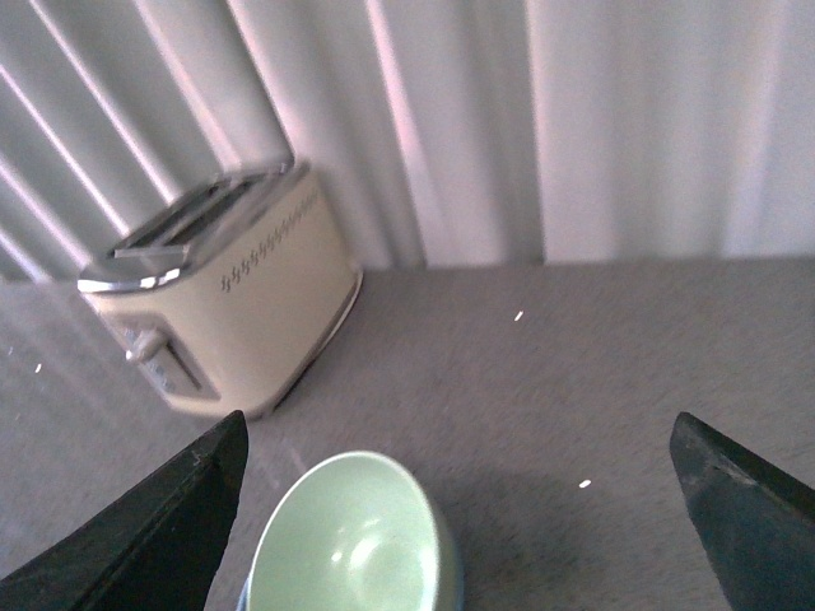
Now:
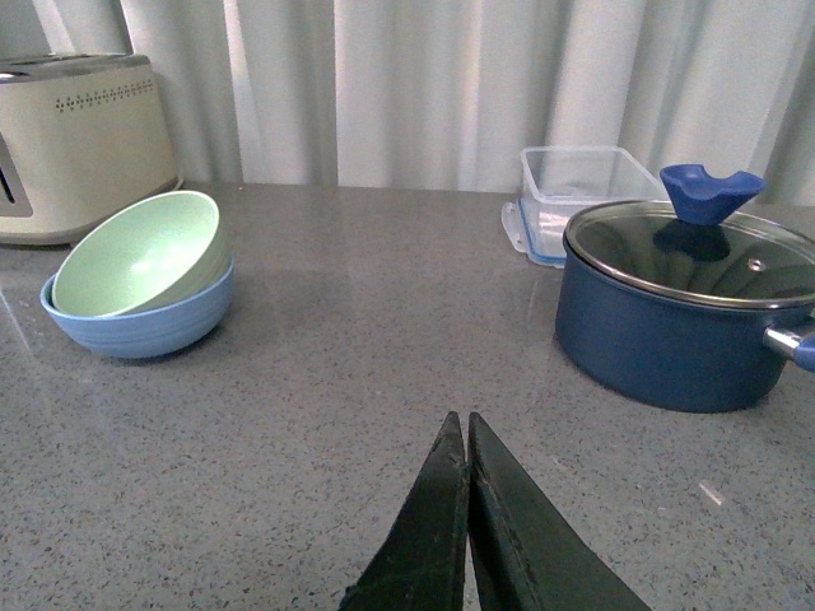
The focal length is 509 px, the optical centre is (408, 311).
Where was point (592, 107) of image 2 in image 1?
out of view
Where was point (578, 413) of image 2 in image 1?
out of view
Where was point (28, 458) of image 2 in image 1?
out of view
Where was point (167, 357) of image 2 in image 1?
out of view
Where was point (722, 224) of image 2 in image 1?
out of view
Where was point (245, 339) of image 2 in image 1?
out of view
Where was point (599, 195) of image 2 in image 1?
out of view
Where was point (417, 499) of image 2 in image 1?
on the gripper
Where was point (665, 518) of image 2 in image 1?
out of view
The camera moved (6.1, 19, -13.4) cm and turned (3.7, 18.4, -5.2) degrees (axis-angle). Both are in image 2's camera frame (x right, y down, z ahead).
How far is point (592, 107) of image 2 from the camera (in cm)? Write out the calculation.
Same point in image 1: out of view, so can't triangulate
Estimated depth ≈ 64.8 cm
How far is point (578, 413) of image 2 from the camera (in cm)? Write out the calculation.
Same point in image 1: out of view, so can't triangulate
Estimated depth ≈ 33.1 cm
